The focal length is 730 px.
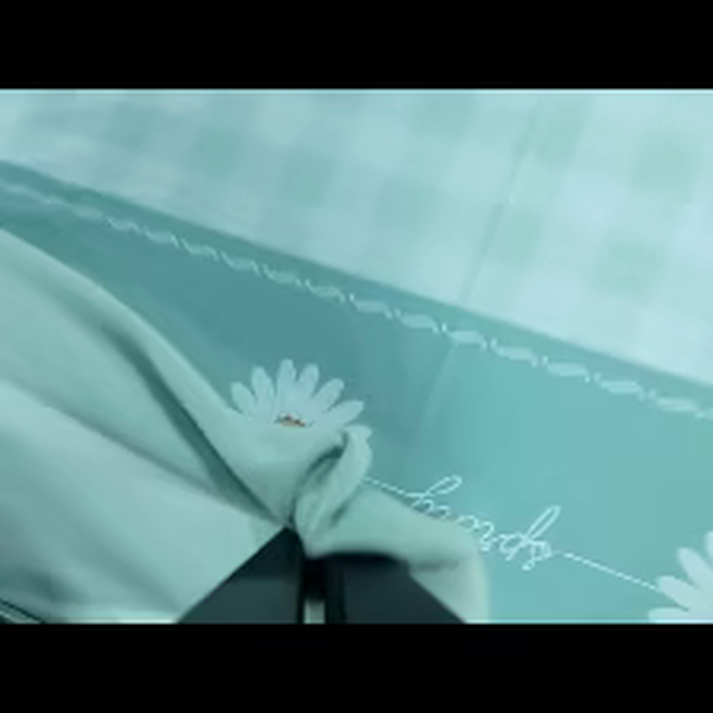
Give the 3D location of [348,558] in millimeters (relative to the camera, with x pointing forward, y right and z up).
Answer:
(165, 9, -37)

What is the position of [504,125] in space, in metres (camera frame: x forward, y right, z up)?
(0.511, 0.137, 0.190)

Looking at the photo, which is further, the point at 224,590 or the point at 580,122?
the point at 580,122

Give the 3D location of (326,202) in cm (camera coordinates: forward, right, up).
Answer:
(53.3, 1.2, 14.3)

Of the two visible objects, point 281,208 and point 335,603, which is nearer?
point 335,603

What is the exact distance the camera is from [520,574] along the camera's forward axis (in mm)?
464

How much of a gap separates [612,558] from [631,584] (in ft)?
0.058

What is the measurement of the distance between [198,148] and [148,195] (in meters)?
0.054

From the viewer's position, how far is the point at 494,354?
19.38 inches

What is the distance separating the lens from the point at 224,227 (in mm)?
546

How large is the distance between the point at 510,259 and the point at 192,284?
0.228 metres

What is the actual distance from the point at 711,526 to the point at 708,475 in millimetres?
31

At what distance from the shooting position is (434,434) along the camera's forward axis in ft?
1.618

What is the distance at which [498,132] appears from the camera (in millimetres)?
512

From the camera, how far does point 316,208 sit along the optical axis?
1.752 feet

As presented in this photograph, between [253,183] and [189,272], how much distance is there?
83mm

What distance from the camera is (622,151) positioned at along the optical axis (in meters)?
0.494

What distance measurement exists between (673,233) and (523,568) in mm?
238

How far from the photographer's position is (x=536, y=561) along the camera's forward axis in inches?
18.20

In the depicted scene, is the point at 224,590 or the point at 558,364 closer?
the point at 224,590

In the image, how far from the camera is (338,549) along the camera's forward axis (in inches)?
6.78
